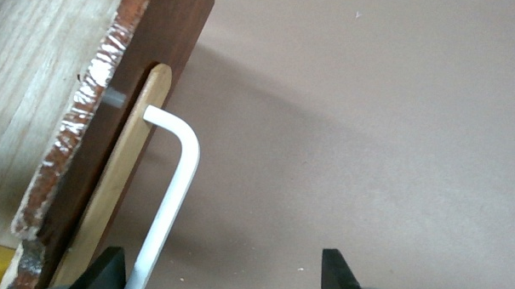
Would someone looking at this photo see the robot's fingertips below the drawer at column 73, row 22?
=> Yes.
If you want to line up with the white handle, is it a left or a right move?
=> Left.
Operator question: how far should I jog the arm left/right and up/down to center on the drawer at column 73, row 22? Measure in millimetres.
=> 112 millimetres to the left and 141 millimetres up.
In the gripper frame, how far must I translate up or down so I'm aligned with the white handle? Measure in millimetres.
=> 75 millimetres up.
